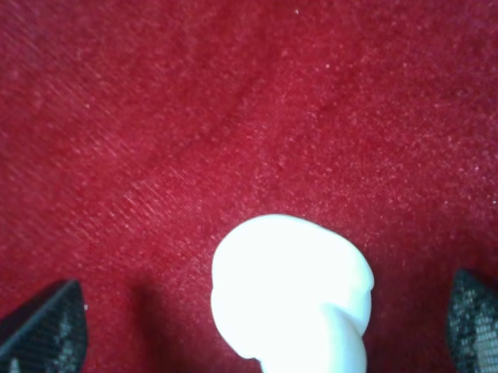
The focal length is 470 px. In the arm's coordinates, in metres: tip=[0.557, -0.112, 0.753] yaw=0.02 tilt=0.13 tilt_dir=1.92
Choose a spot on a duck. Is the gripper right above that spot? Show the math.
Duck: pixel (291, 298)
Going straight down, the gripper lands at: (266, 306)
Error right in the picture ~ 0.006 m
Error up in the picture ~ 0.003 m
Picture right, in the arm's axes = (cos(yaw), sin(yaw)) = (cos(0.02), sin(0.02)) = (1.000, 0.020)
Picture up, in the arm's axes = (-sin(yaw), cos(yaw)) = (-0.020, 1.000)
Move = error right * picture right + error up * picture up = 0.006 * (1.000, 0.020) + 0.003 * (-0.020, 1.000) = (0.006, 0.003) m
Target = tip + move = (0.557, -0.112) + (0.006, 0.003) = (0.563, -0.109) m
Length of the move = sqrt(0.006**2 + 0.003**2) = 0.007 m
Lined up (within 0.02 m)? 0.007 < 0.02, so yes
